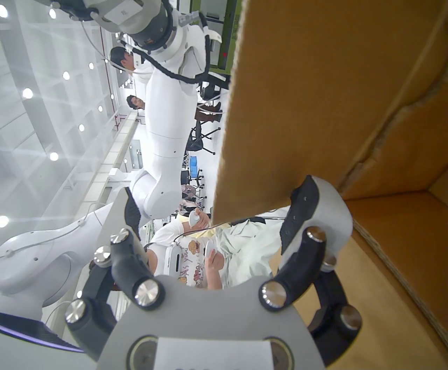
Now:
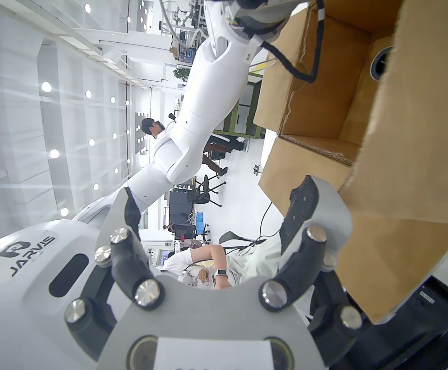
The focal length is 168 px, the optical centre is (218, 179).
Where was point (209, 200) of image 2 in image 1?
[202, 147]
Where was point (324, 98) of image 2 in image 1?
out of view
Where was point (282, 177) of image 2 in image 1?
hidden
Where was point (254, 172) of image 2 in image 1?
hidden
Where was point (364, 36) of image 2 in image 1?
out of view
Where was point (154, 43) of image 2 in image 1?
out of view
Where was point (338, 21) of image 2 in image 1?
out of view
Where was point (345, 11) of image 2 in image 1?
out of view
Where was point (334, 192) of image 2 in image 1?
on the gripper
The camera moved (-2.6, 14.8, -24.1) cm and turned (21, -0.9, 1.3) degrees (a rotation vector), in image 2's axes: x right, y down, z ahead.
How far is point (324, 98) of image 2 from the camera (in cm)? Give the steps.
Match in image 1: out of view, so can't triangulate
Depth by eye ~ 34.0 cm
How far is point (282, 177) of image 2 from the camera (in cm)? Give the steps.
Match in image 1: hidden, so can't triangulate
Depth by eye ~ 32.2 cm
